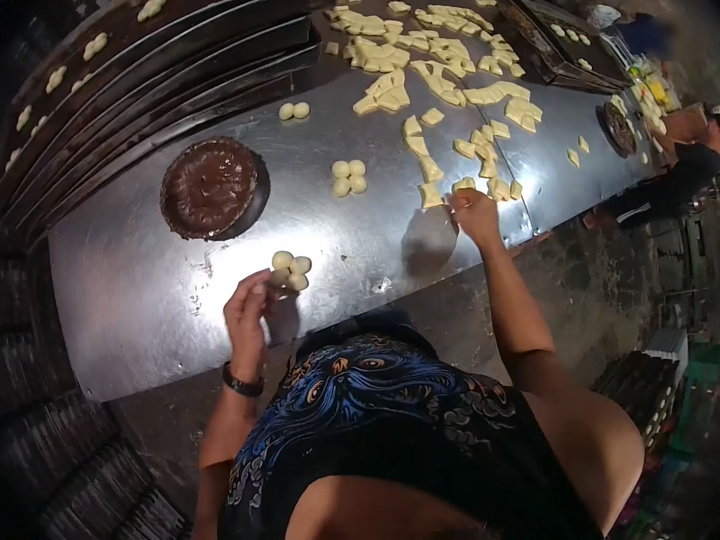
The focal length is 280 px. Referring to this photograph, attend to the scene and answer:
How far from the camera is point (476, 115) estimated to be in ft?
1.752

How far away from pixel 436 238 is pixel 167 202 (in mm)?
493

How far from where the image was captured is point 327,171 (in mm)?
488

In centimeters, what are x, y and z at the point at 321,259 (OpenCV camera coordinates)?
(-6.6, -1.8, 47.6)

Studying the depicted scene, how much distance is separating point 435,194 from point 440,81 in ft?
0.999

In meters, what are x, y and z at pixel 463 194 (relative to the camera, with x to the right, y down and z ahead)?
(0.184, -0.135, 0.458)

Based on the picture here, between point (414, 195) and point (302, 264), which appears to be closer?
point (302, 264)

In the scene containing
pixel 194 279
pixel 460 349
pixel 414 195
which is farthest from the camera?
pixel 460 349

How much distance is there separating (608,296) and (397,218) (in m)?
2.013

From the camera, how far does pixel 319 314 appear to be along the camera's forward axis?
47.4 cm

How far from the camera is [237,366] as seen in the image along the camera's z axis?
0.318m

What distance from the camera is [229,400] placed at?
30.7 cm

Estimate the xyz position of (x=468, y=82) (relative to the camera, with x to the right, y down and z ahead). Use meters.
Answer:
(0.265, -0.473, 0.539)

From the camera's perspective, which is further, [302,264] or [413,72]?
[413,72]

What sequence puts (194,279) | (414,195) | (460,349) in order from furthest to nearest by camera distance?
(460,349)
(414,195)
(194,279)

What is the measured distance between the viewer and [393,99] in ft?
1.651

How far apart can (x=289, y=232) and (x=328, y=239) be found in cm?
7.0

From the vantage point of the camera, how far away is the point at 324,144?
0.490 metres

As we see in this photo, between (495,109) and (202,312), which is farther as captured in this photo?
(495,109)

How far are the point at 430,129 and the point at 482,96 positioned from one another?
0.213 m

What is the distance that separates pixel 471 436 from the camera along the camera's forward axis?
155mm

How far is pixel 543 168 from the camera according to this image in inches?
22.02

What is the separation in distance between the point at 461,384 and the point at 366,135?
469 mm
